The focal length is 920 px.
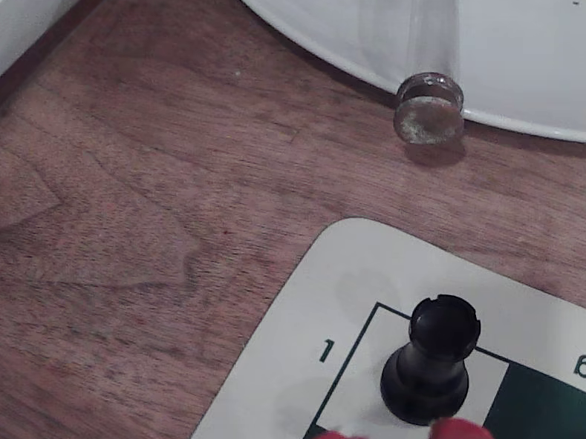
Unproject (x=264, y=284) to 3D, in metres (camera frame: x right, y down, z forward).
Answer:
(-0.008, 0.017, 0.239)

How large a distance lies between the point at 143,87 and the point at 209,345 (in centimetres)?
9.2

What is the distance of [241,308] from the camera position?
0.23 metres

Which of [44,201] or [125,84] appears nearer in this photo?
[44,201]

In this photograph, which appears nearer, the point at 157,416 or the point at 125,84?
the point at 157,416

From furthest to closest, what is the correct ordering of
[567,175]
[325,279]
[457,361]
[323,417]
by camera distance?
[567,175]
[325,279]
[323,417]
[457,361]

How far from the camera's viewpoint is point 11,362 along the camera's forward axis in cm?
22.5

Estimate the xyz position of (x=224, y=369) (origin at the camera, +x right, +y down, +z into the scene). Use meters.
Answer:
(-0.017, 0.037, 0.225)

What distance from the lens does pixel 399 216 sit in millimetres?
252

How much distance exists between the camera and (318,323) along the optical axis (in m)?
0.23

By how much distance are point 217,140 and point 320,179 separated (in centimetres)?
3.3

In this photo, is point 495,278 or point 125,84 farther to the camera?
point 125,84

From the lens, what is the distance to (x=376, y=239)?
24.6 centimetres

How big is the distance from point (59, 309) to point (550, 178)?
144 mm

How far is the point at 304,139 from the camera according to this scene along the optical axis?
0.27m

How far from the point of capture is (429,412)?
210mm

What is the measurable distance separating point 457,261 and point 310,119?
63mm

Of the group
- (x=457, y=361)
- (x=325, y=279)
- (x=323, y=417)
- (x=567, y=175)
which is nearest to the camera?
(x=457, y=361)

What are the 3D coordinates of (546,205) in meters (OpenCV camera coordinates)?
(0.072, -0.005, 0.256)

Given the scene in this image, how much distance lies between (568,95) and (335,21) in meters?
0.07

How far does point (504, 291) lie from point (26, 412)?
0.419 feet

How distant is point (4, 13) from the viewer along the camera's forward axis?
32.1 cm

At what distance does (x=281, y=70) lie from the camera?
0.28m
